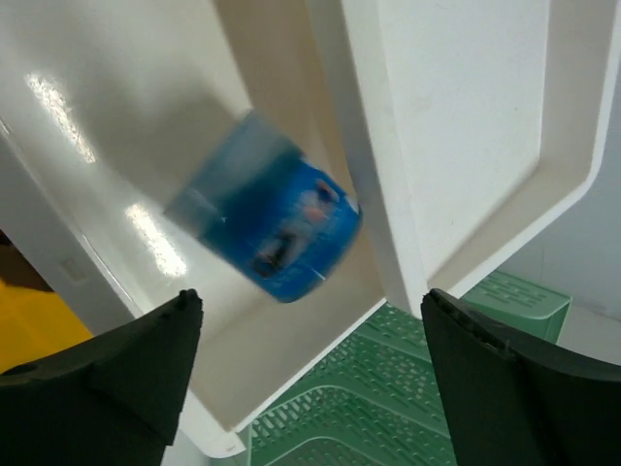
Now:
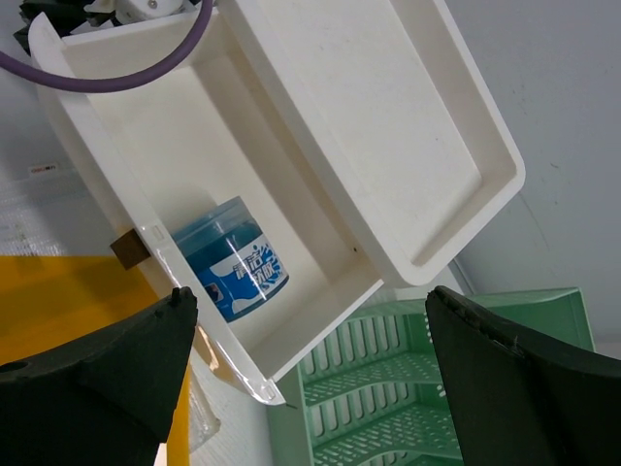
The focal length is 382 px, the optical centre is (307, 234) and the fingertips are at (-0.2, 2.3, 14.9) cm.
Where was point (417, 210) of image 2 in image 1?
[457, 212]
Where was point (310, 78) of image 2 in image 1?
out of view
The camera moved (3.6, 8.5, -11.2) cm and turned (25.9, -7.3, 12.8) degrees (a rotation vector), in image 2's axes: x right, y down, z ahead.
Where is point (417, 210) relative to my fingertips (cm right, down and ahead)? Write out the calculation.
Same point in image 1: (457, 212)
Lens distortion: small
Without the rotation = (457, 212) rotated by (-25.9, 7.3, -12.8) degrees = (539, 351)
Disparity in y = 351 − 210 = 141 px
Pixels from centre = 351 − 234 = 117 px
Depth = (focal length × move down − pixels from centre × move ahead) / disparity = (382 × 8.5 − 117 × (-11.2)) / 141 = (3247 − (-1310.4)) / 141 = 4557.4 / 141 = 32.3 cm
Right of the camera = (x − centre x) × depth / focal length = (417 − 307) × 32.3 / 382 = 9.3 cm
Down from the camera = (y − centre y) × depth / focal length = (210 − 234) × 32.3 / 382 = -2.0 cm
From the fingertips = (right, down, depth) − fingertips = (9.3, -2.0, 32.3) − (-0.2, 2.3, 14.9) = (9.5, -4.3, 17.4) cm
Between the fingers? no
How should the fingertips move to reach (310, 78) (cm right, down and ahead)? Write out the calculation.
Same point in image 1: out of view, so can't triangulate
Depth ≈ 28.1 cm
Right of the camera = (x − centre x) × depth / focal length = (310 − 307) × 28.1 / 382 = 0.2 cm
Down from the camera = (y − centre y) × depth / focal length = (78 − 234) × 28.1 / 382 = -11.5 cm
From the fingertips = (right, down, depth) − fingertips = (0.2, -11.5, 28.1) − (-0.2, 2.3, 14.9) = (0.4, -13.8, 13.2) cm
Between the fingers? no
